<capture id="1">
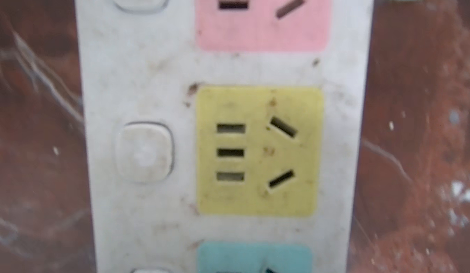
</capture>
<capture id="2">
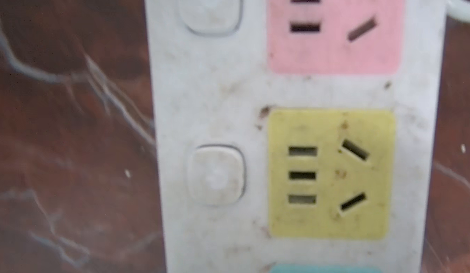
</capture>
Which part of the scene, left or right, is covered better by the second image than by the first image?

left

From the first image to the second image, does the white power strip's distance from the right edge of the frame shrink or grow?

shrink

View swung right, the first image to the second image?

no

